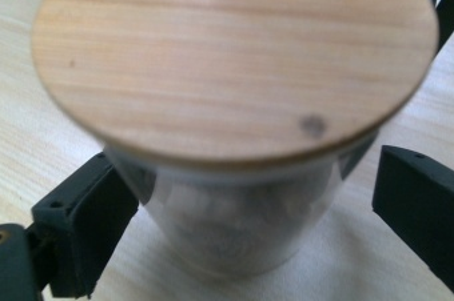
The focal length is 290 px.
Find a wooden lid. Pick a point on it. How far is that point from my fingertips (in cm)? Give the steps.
Where the fingertips would meet: at (252, 157), depth ~ 11.2 cm
Wooden lid: at (226, 75), depth ~ 4.2 cm
Forward = object depth - fingertip depth = 4.2 - 11.2 = -7.0 cm
Right of the fingertips ~ -0.9 cm
Down from the fingertips ~ -1.6 cm
Distance = sqrt(forward**2 + right**2 + down**2) = sqrt((-7.0)**2 + (-0.9)**2 + (-1.6)**2) = 7.2 cm
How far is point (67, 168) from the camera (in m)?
0.13
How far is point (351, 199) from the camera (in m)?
0.12
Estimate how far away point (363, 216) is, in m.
0.11
